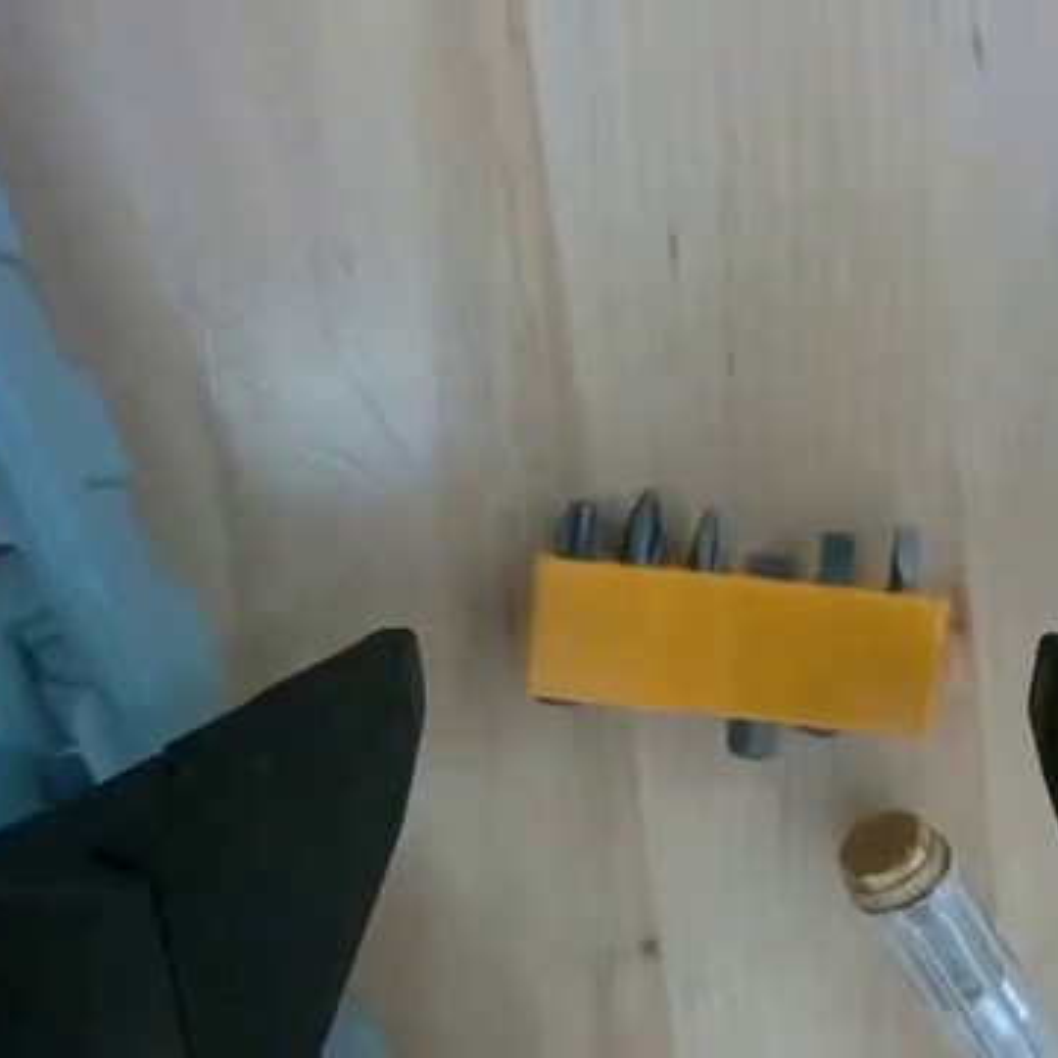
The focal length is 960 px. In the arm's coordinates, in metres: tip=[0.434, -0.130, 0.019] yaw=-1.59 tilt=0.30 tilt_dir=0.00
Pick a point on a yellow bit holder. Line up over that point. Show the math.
Yellow bit holder: pixel (736, 639)
Where the gripper would land: (752, 676)
Error right in the image ≈ -0.002 m
Error up in the image ≈ 0.004 m
Image right, in the arm's axes = (cos(yaw), sin(yaw)) = (cos(-1.59), sin(-1.59)) = (-0.019, -1.000)
Image up, in the arm's axes = (-sin(yaw), cos(yaw)) = (1.000, -0.019)
Move = error right * image right + error up * image up = -0.002 * (-0.019, -1.000) + 0.004 * (1.000, -0.019) = (0.004, 0.002) m
Target = tip + move = (0.434, -0.130) + (0.004, 0.002) = (0.438, -0.128) m
Length of the move = sqrt(0.004^2 + 0.002^2) = 0.004 m
Lined up before moving (within 0.02 m)? 0.004 < 0.02, so yes
